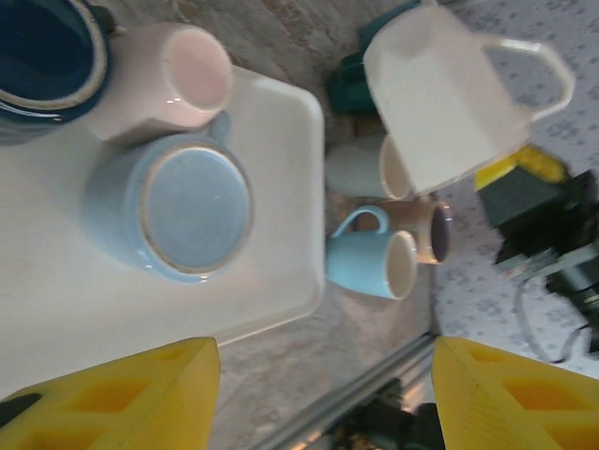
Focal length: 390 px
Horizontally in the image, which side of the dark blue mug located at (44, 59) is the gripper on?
Right.
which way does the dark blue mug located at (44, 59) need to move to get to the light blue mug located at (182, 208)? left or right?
Right.
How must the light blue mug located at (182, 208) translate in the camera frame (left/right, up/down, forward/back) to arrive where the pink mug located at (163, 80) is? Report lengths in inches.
Left 0.1 inches, then up 3.0 inches, then back 1.1 inches.
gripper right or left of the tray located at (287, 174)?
Right.
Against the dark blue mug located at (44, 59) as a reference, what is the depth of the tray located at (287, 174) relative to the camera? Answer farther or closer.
Farther.
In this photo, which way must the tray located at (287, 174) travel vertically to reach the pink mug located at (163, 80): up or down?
Up.
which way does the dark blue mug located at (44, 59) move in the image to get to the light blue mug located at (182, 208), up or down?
Down.
